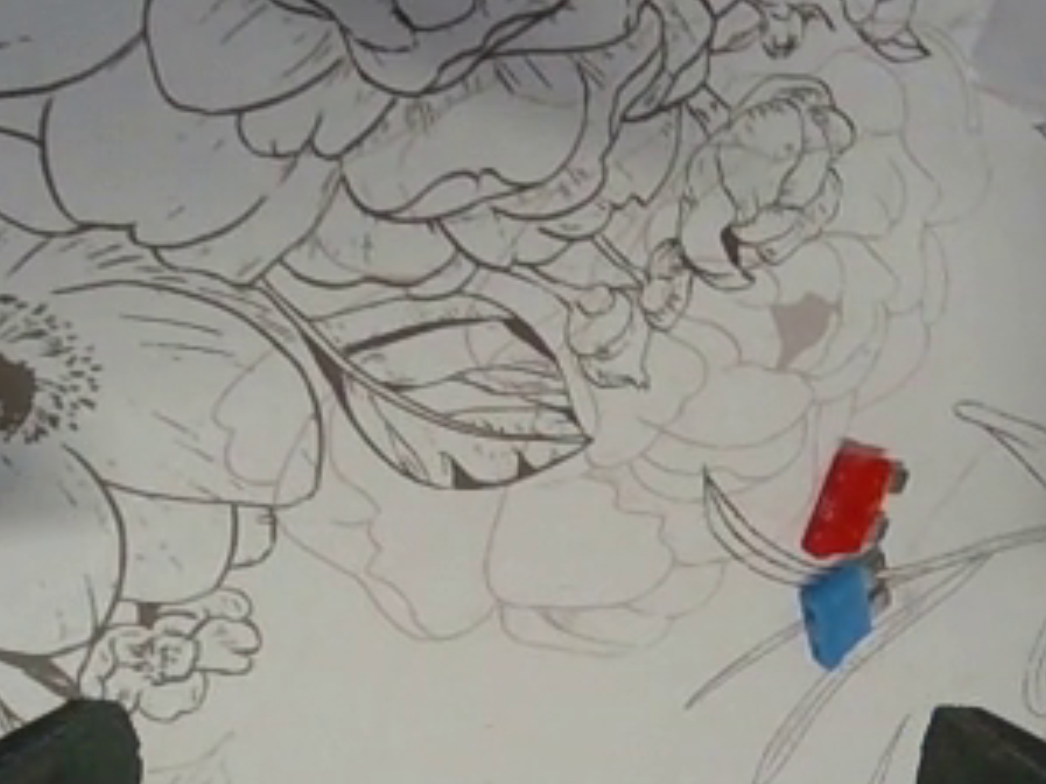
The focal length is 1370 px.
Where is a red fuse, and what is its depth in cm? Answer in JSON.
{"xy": [844, 526], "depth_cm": 24.4}
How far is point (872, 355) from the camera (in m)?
0.231
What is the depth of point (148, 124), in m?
0.153
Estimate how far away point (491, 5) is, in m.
0.167
